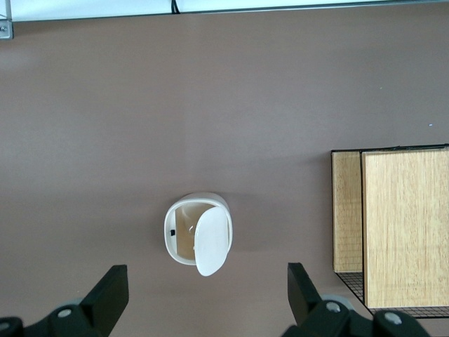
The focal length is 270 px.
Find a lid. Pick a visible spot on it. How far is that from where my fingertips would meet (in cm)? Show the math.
Where the fingertips would meet: pixel (210, 262), depth ≈ 15.5 cm
Lid: pixel (211, 233), depth ≈ 52.3 cm
Forward = object depth − fingertip depth = 52.3 − 15.5 = 36.8 cm
Right of the fingertips ≈ -2.2 cm
Down from the fingertips ≈ 7.1 cm
Straight-line distance = √(forward² + right² + down²) = √(36.8² + (-2.2)² + 7.1²) = 37.5 cm
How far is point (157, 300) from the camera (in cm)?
67.2
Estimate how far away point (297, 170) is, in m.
0.654
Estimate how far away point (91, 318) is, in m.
0.104
